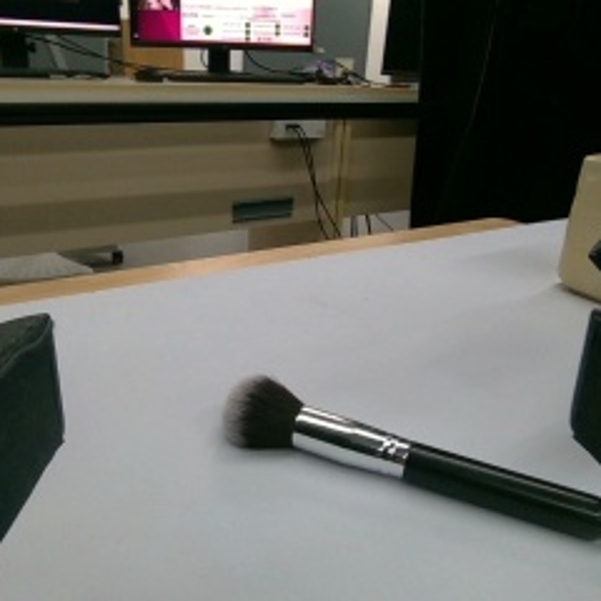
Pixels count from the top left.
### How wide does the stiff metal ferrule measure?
1.9 centimeters

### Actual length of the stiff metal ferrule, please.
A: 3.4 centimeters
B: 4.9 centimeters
B: 4.9 centimeters

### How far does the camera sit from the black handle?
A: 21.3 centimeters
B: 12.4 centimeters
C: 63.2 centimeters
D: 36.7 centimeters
A: 21.3 centimeters

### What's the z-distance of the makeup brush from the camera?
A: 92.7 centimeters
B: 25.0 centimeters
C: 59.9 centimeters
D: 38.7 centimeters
B: 25.0 centimeters

